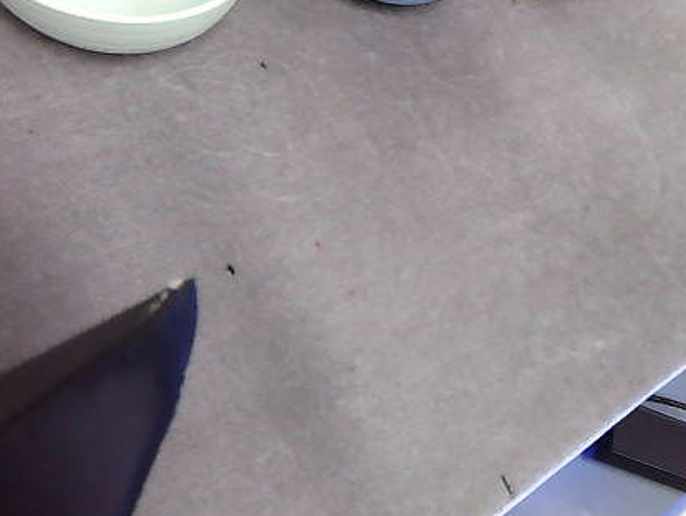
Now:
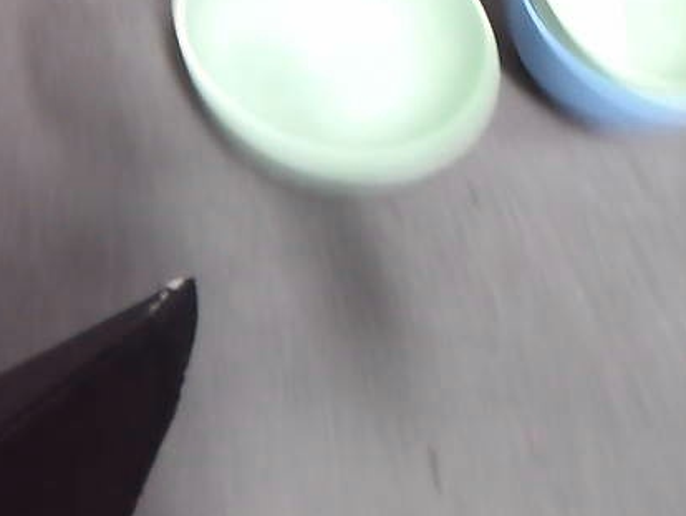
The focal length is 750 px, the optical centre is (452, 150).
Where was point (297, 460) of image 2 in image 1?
[101, 271]
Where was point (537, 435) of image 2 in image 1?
[326, 242]
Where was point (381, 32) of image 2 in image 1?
out of view
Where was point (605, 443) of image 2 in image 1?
[388, 246]
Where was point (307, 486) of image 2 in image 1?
[112, 290]
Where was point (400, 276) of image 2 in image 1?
[195, 127]
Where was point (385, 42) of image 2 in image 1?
out of view
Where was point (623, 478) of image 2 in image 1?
[404, 270]
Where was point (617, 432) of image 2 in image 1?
[398, 237]
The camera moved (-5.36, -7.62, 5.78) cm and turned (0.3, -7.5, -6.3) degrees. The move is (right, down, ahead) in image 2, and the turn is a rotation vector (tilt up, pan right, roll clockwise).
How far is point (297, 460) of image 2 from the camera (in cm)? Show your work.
Same point in image 1: (101, 271)
Lens distortion: small
With the camera's turn undone = (101, 271) rotated by (-0.3, 7.5, 6.3) degrees = (203, 237)
Parallax in y = 237 − 460 = -223 px
Pixels from centre = 237 − 150 = 87 px
Depth = (focal length × move down − pixels from centre × move ahead) / parallax = (750 × (-7.62) − 87 × 5.78) / (-223) = (-5715 − 502.86) / (-223) = -6217.86 / (-223) = 27.9 cm
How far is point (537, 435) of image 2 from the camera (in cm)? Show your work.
Same point in image 1: (326, 242)
Lens distortion: small
With the camera's turn undone = (326, 242) rotated by (-0.3, 7.5, 6.3) degrees = (416, 236)
Parallax in y = 236 − 435 = -199 px
Pixels from centre = 236 − 150 = 86 px
Depth = (focal length × move down − pixels from centre × move ahead) / parallax = (750 × (-7.62) − 86 × 5.78) / (-199) = (-5715 − 497.08) / (-199) = -6212.08 / (-199) = 31.2 cm
